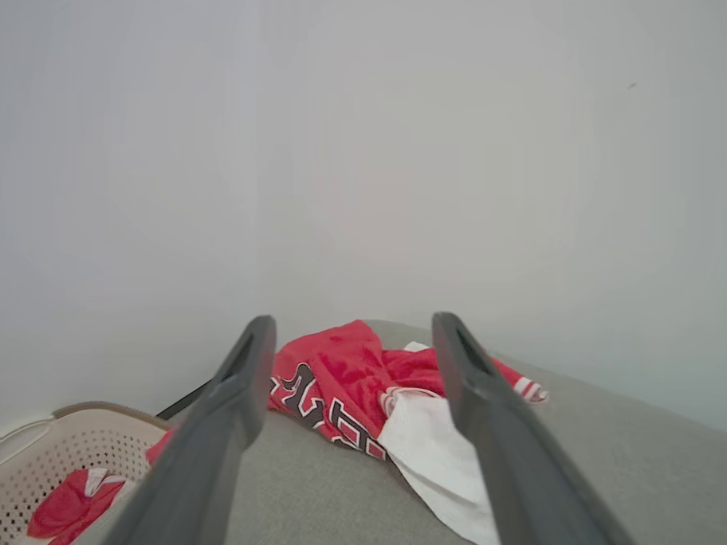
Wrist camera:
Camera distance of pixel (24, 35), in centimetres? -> 43.8 cm
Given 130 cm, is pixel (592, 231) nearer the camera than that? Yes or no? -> yes
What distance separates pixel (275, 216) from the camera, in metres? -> 0.776 m
